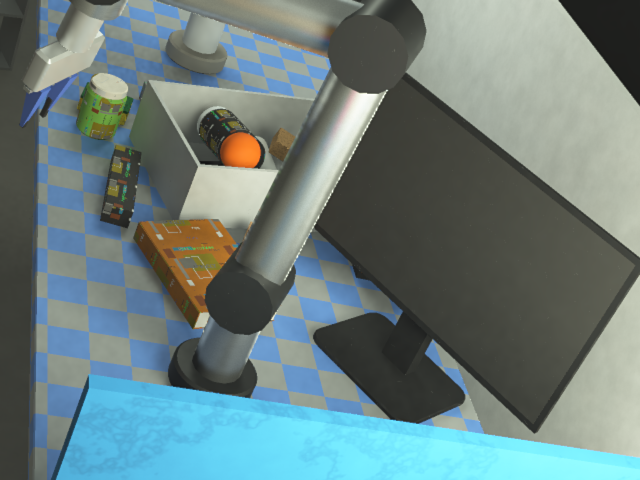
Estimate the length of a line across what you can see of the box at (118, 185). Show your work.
Physical size ≈ 4.7 cm
Edge pixels: (107, 183), (136, 189)
Size in pixels = √((136 - 107)² + (189 - 183)²) = 30 px
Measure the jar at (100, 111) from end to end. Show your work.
Physical size ≈ 11.5 cm
Edge pixels: (92, 138), (112, 75)
Size in pixels = √((112 - 92)² + (138 - 75)²) = 66 px
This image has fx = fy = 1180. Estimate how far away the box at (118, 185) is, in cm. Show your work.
Distance = focal length · physical size / size in pixels = 1180 · 4.7 / 30 = 184.9 cm
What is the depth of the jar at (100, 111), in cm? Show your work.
Distance = focal length · physical size / size in pixels = 1180 · 11.5 / 66 = 205.6 cm
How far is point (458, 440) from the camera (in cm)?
130.1
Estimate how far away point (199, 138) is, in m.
2.185
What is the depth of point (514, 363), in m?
1.678
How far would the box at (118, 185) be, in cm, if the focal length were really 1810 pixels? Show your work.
Distance = focal length · physical size / size in pixels = 1810 · 4.7 / 30 = 283.6 cm
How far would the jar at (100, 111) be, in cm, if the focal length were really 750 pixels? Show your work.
Distance = focal length · physical size / size in pixels = 750 · 11.5 / 66 = 130.7 cm
